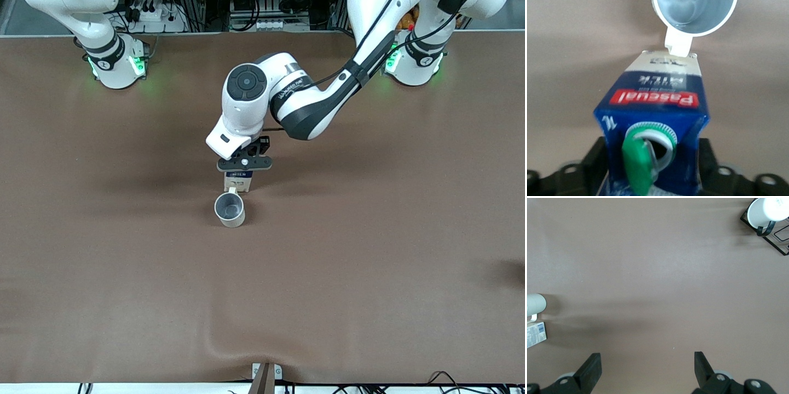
the milk carton at (654,120) range from camera: 0.123 meters
hand-frame displacement to the mug handle at (678,40): 0.021 meters to the right, then 0.085 meters up, then 0.076 meters forward
the milk carton at (654,120) lateral offset: 0.003 meters to the right
